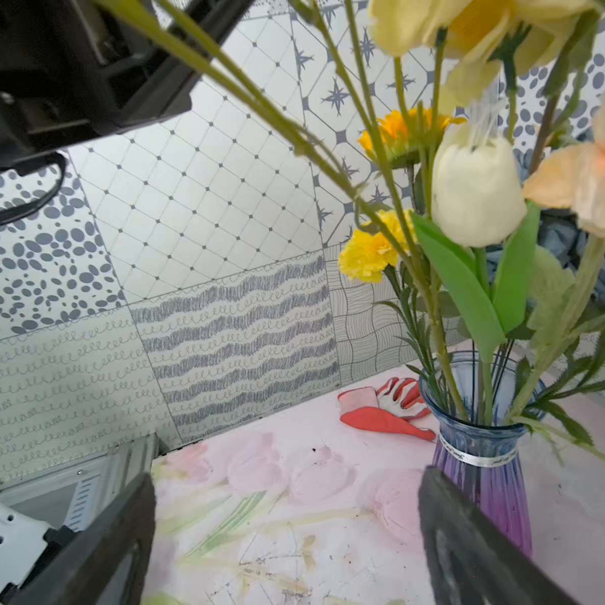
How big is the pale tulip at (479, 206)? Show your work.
Physical size: about 4.3 cm
Edges: (478, 246), (481, 145)
Apparent size = sqrt((481 - 478)^2 + (246 - 145)^2) = 101 px
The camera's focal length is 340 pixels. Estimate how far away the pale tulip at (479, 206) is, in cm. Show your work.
Distance = focal length * physical size / apparent size = 340 * 4.3 / 101 = 14.5 cm
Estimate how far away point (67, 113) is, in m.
0.120
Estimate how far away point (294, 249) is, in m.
0.609
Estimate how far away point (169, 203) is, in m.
0.533
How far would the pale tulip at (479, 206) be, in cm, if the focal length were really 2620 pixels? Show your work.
Distance = focal length * physical size / apparent size = 2620 * 4.3 / 101 = 111.5 cm
